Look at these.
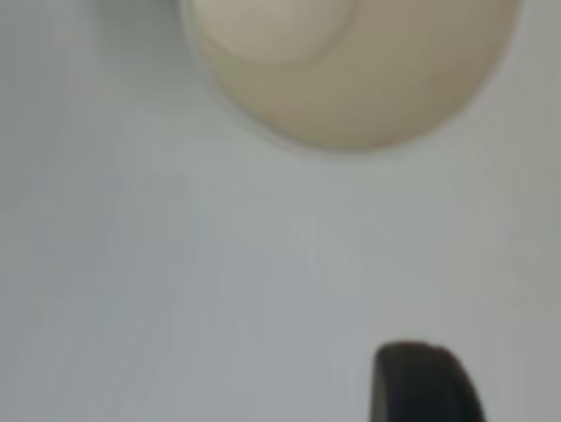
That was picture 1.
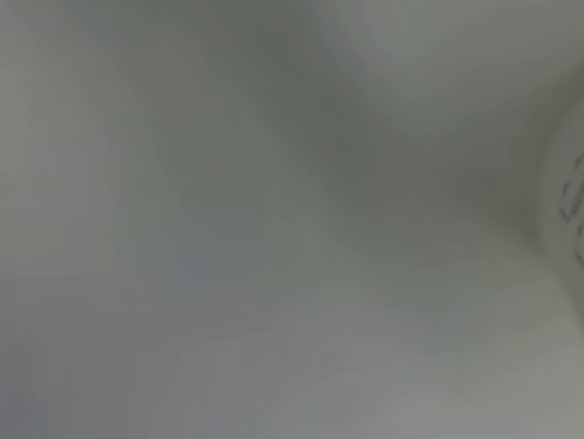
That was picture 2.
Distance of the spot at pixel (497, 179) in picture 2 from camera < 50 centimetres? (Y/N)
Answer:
Y
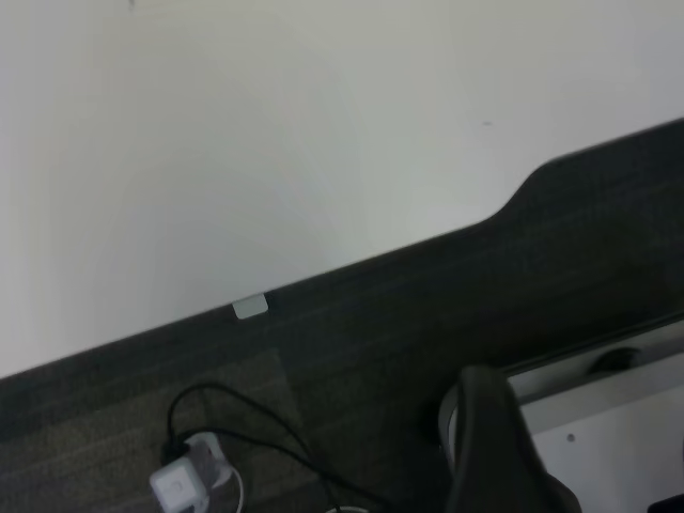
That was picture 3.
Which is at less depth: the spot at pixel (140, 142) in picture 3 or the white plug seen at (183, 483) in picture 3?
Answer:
The spot at pixel (140, 142) in picture 3
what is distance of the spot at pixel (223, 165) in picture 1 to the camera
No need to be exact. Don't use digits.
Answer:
Forty-five centimetres
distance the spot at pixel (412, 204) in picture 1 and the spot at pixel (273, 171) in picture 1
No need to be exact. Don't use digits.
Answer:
Five centimetres
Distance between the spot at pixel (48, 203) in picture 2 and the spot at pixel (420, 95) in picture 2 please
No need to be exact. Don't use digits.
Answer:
Nine centimetres
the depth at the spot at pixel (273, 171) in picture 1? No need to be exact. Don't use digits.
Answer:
Forty-five centimetres
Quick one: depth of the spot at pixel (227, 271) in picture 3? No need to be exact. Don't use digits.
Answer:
Forty-five centimetres
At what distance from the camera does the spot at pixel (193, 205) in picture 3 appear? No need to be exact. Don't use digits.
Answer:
Forty-five centimetres
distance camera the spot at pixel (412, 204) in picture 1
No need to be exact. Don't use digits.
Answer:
Forty-seven centimetres
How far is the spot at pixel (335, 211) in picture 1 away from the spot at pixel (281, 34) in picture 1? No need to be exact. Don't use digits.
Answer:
Seven centimetres
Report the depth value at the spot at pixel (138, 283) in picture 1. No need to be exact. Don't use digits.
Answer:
Forty-five centimetres
